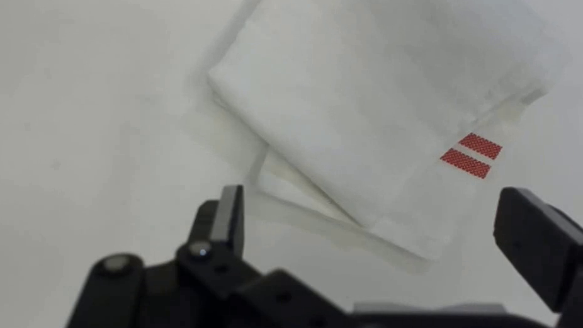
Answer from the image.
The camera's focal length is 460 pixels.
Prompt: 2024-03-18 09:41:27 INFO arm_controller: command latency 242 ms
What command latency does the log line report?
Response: The log line reports a command latency of 242 ms.

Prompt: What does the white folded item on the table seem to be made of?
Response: It seems to be made of fabric.

Prompt: From the camera, how far is the folded white towel seen at (x=368, y=62)?
Response: 11.1 in.

Prompt: Depth estimate for point (x=379, y=52), please.
Response: 11.0 in.

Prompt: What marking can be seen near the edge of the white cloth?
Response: There are two short red stripes near its edge.

Prompt: What is the distance between the camera and point (x=94, y=255)?
Response: 13.9 in.

Prompt: I need to know which of point (x=406, y=151) and point (x=121, y=191) is farther from the camera.
Response: Point (x=121, y=191).

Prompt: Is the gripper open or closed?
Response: It is open.

